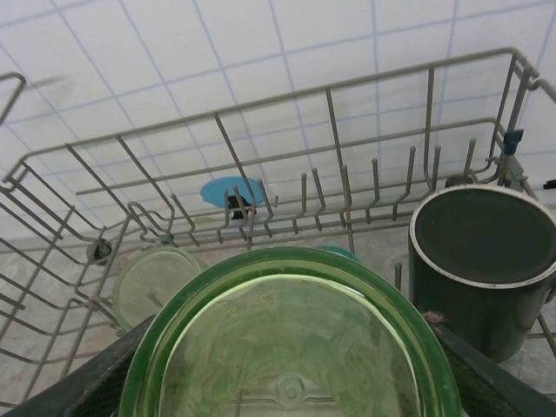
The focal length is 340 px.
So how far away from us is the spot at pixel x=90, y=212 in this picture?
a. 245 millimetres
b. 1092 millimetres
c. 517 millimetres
c

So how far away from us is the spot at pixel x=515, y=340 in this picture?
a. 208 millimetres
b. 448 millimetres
a

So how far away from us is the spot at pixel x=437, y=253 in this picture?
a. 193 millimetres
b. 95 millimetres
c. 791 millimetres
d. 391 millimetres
a

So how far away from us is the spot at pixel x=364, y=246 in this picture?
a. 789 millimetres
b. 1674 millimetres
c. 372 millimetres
c

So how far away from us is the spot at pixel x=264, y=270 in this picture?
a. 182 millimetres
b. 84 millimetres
b

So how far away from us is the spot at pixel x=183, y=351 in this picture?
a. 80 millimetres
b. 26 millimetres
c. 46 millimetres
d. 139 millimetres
a

